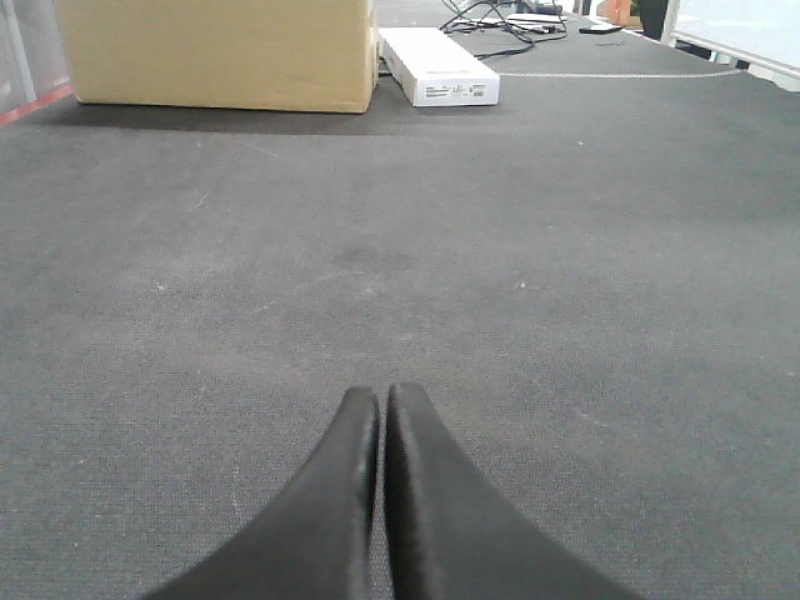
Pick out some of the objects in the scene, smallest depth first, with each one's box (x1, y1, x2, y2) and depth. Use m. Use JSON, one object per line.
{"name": "brown cardboard box", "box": [55, 0, 378, 112], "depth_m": 0.921}
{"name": "white rectangular box", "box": [380, 28, 500, 106], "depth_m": 1.061}
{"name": "whiteboard", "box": [672, 0, 800, 75], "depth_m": 1.281}

